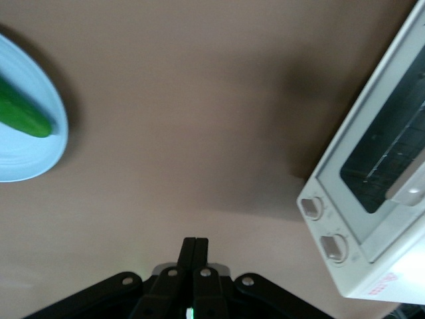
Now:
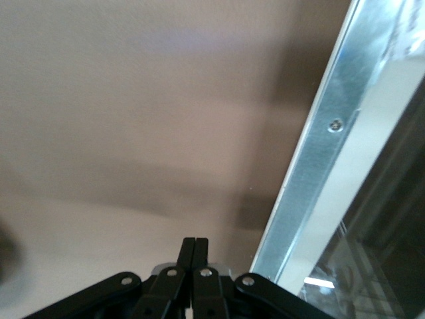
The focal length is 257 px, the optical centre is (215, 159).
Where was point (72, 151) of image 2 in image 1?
[139, 30]
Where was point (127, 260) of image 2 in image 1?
[158, 117]
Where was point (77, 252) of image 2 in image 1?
[124, 111]
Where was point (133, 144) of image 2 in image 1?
[178, 27]
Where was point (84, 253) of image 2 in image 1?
[129, 112]
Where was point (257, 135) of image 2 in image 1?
[248, 26]
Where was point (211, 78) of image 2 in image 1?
out of view
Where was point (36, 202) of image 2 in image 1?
[105, 68]
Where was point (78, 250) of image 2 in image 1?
[126, 109]
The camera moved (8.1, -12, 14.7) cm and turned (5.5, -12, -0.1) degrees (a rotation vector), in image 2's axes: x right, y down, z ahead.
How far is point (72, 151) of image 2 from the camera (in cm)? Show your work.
In image 1: (139, 30)
Lens distortion: small
With the camera's turn undone = (139, 30) rotated by (-5.5, 12, 0.1) degrees = (197, 64)
Disparity in x = 197 - 72 = 125 px
Pixels from centre = 197 - 215 = -18 px
Depth = (focal length * move right - pixels from centre * move ahead) / disparity = (257 * 8.1 - (-18) * 14.7) / 125 = (2081.7 - (-264.6)) / 125 = 2346.3 / 125 = 18.8 cm
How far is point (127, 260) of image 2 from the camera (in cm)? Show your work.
In image 1: (158, 117)
Lens distortion: small
With the camera's turn undone = (158, 117) rotated by (-5.5, 12, 0.1) degrees = (213, 143)
Disparity in y = 143 - 260 = -117 px
Pixels from centre = 143 - 159 = -16 px
Depth = (focal length * move down - pixels from centre * move ahead) / disparity = (257 * (-12) - (-16) * 14.7) / (-117) = (-3084 - (-235.2)) / (-117) = -2848.8 / (-117) = 24.3 cm
